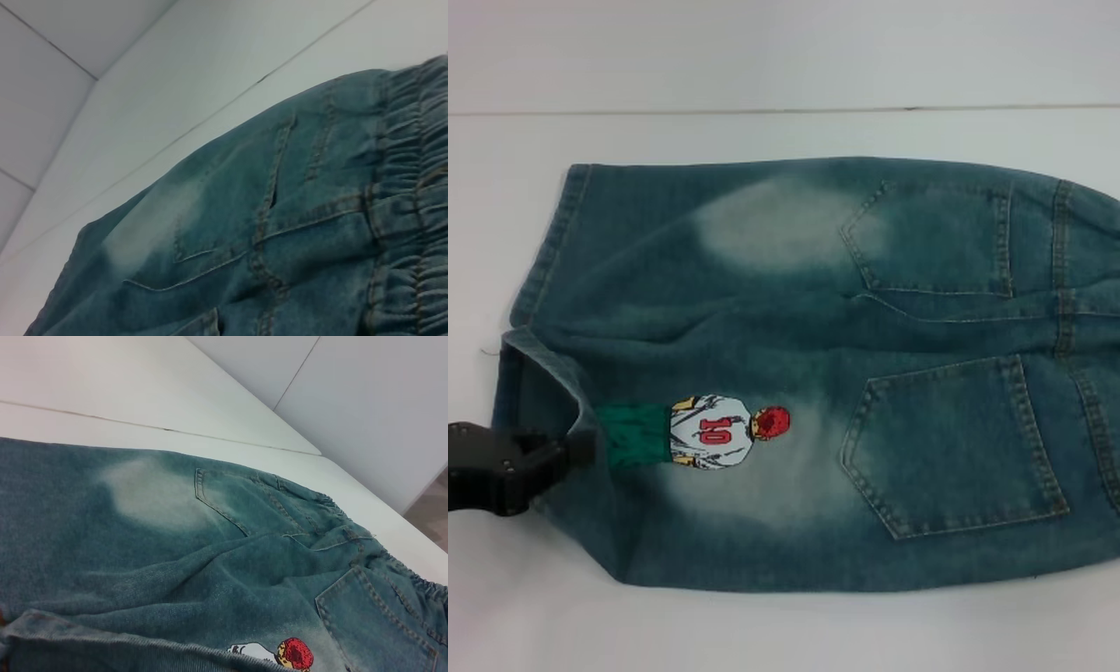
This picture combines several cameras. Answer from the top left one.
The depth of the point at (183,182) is 19.6 inches.
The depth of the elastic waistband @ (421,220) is 10.1 inches.
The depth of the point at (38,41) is 49.8 inches.
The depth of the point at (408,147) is 11.3 inches.
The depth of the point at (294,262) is 11.9 inches.
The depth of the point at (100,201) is 28.1 inches.
